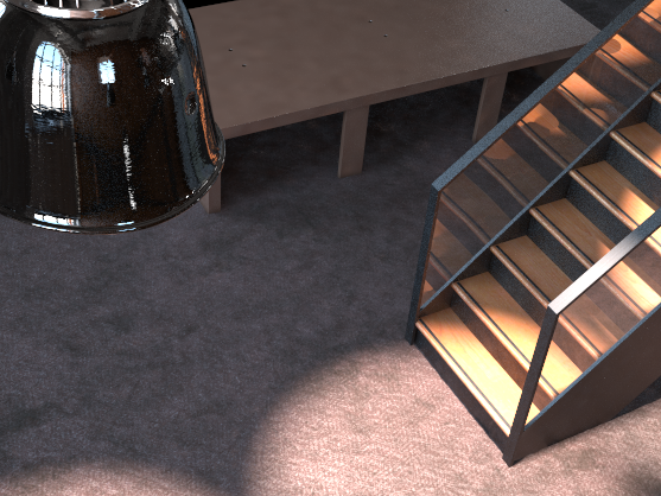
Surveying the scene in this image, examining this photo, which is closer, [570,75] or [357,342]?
[570,75]

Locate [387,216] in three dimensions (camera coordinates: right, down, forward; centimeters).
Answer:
(43, -24, 801)

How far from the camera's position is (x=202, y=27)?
8476 millimetres

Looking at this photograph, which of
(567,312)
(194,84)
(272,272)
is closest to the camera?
(194,84)

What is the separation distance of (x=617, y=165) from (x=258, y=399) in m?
2.71

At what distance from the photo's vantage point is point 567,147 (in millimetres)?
6563

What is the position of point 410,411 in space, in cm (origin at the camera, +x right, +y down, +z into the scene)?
(50, 102, 653)

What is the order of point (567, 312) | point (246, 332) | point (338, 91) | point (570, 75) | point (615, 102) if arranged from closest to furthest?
point (567, 312), point (570, 75), point (615, 102), point (246, 332), point (338, 91)

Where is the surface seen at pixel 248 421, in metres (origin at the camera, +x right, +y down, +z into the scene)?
(-0.50, 1.06, 6.37)

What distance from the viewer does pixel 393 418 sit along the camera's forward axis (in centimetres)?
647

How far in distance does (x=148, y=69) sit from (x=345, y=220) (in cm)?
632

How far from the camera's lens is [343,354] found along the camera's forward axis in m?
6.86

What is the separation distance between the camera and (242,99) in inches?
305

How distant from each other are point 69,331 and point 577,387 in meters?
3.24

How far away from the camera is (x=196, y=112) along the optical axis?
5.73 ft

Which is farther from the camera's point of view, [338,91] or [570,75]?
[338,91]

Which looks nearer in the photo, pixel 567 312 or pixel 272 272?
pixel 567 312

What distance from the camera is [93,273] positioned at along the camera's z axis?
7281 mm

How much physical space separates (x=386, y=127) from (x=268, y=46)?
1.24 meters

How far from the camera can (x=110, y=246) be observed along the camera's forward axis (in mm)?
7516

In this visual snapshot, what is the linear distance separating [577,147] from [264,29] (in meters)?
3.04

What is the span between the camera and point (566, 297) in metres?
5.43

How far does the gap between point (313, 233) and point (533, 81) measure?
10.1 feet
